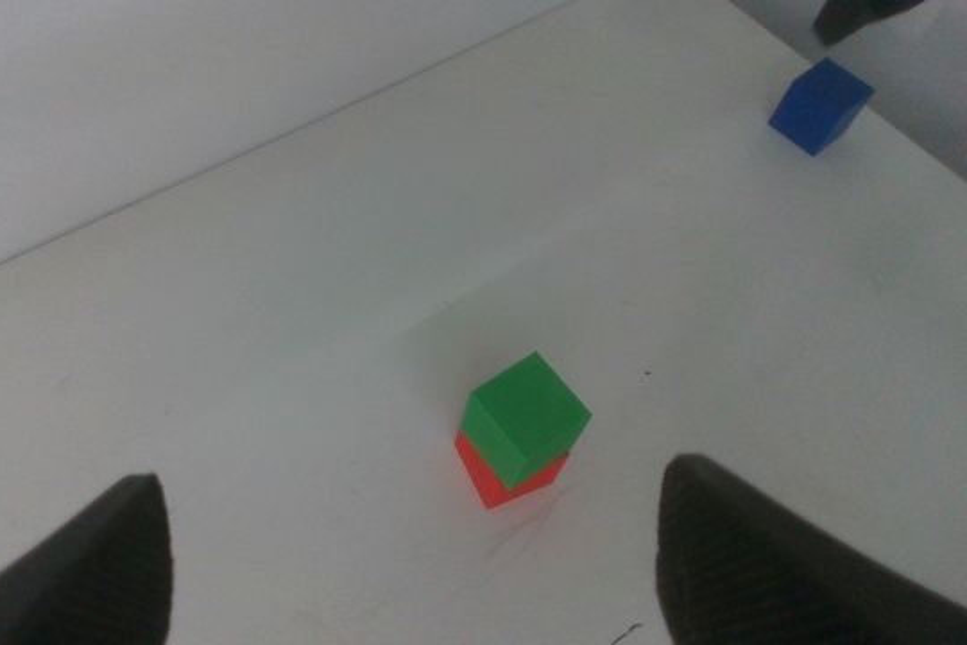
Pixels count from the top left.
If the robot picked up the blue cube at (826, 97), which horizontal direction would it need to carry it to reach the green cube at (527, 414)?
left
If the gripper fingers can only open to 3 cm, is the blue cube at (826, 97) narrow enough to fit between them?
no
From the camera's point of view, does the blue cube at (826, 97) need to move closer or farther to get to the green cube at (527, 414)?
closer
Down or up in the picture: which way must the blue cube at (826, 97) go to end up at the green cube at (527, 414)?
down
